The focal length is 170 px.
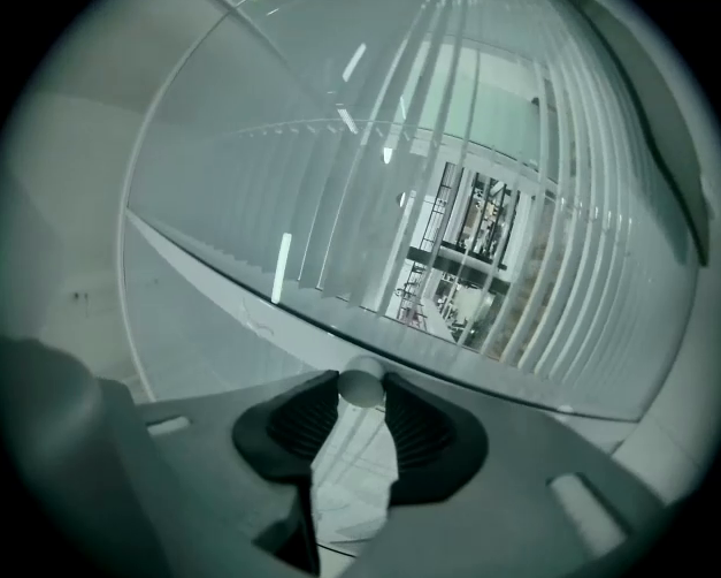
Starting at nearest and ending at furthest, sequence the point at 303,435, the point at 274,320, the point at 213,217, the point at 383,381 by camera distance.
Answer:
the point at 303,435, the point at 383,381, the point at 274,320, the point at 213,217

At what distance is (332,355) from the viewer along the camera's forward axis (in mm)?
116

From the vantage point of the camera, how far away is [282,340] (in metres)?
0.13

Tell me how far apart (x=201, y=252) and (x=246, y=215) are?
8.8cm

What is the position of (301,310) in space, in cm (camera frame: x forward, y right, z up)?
(13.1, -4.6, -1.7)

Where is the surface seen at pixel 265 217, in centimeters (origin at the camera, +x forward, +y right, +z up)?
(15.0, -9.4, 7.0)

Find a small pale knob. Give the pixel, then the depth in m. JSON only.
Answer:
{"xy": [361, 383], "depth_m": 0.101}

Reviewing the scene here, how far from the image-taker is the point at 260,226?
15.3cm

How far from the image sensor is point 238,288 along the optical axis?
135 millimetres

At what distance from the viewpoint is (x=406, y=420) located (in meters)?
0.07

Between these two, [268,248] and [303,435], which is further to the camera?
[268,248]

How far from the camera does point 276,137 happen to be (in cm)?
13.1

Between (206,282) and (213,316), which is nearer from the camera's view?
(206,282)

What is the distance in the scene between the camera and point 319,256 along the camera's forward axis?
5.59 inches

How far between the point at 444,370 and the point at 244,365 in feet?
0.79

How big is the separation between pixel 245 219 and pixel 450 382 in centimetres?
24.1

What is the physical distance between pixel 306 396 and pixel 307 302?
0.08 metres

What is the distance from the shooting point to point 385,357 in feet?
0.36
